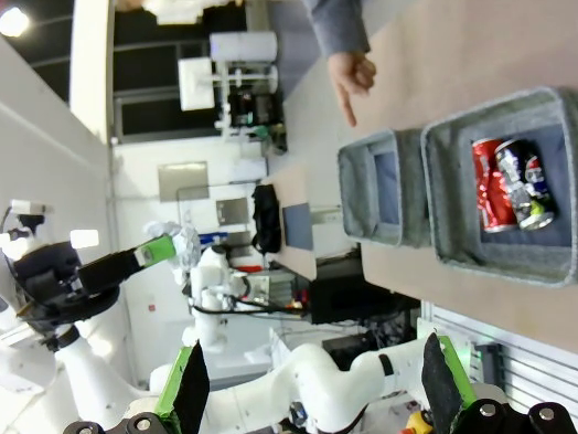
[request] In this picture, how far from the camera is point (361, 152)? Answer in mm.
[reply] ~962 millimeters
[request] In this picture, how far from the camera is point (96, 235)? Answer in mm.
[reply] ~4825 millimeters
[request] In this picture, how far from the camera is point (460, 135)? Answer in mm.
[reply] ~605 millimeters
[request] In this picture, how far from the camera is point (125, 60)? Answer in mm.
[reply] ~6047 millimeters
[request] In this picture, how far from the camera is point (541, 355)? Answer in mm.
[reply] ~621 millimeters
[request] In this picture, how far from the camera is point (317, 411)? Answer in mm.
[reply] ~799 millimeters
